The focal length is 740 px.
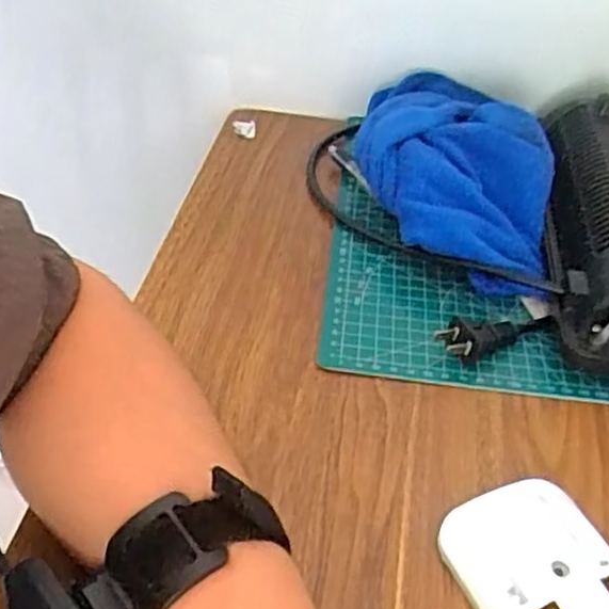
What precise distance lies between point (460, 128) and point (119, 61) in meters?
0.503

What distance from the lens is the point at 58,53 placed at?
888 mm

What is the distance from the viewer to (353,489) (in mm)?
365

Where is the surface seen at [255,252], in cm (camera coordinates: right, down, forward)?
(-3.3, -3.5, 49.6)

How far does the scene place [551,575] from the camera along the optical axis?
0.318 meters

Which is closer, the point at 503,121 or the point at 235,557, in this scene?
the point at 235,557

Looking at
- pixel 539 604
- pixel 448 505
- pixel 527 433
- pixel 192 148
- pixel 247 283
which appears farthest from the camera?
pixel 192 148

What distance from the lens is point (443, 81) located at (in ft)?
1.943

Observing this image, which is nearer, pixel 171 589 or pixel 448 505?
pixel 171 589

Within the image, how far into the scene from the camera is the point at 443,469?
37.6cm

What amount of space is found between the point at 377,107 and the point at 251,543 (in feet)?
1.178

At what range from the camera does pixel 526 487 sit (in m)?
0.355

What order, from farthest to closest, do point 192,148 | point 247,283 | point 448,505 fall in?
point 192,148 → point 247,283 → point 448,505

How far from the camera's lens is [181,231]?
1.649 feet

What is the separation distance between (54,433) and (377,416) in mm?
172

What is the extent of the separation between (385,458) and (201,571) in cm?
13.9

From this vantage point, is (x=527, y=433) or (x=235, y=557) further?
(x=527, y=433)

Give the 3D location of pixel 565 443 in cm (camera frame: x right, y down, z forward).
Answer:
(14.1, 7.5, 39.4)

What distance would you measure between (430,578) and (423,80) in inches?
15.36

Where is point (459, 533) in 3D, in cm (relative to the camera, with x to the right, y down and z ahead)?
(7.1, 10.6, 34.0)

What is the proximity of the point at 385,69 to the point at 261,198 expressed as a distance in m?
0.196

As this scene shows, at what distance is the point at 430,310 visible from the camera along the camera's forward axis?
46.4 centimetres

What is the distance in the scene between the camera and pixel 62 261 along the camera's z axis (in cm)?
33.8
